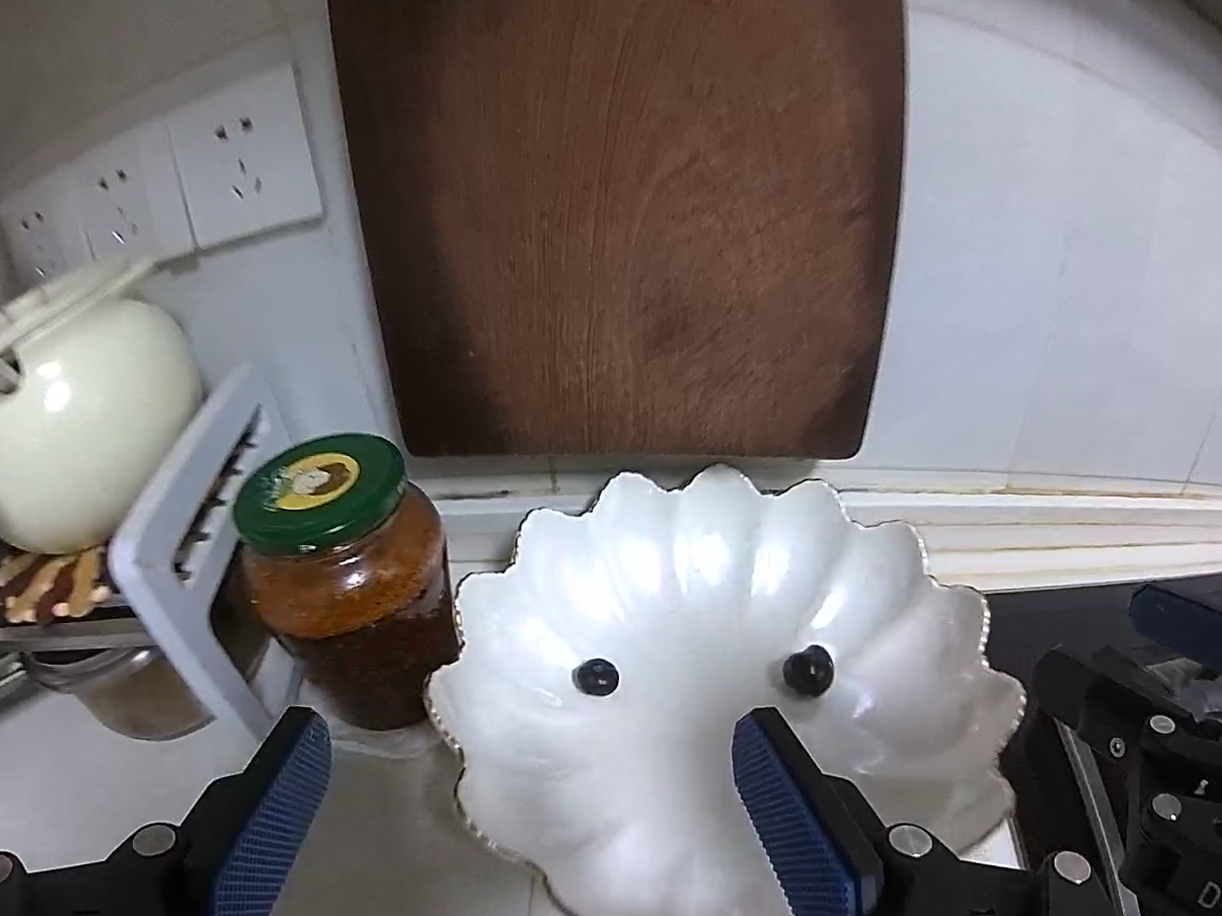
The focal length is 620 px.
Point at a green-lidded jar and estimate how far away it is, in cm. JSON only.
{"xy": [347, 582], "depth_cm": 25.8}
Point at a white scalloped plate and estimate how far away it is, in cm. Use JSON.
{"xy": [671, 562], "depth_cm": 37.0}
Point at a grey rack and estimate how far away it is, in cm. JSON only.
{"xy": [184, 590], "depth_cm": 24.0}
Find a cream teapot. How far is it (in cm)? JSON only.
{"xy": [72, 420], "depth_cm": 22.7}
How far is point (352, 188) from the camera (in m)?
0.277
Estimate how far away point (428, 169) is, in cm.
24.9
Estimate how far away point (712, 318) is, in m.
0.285
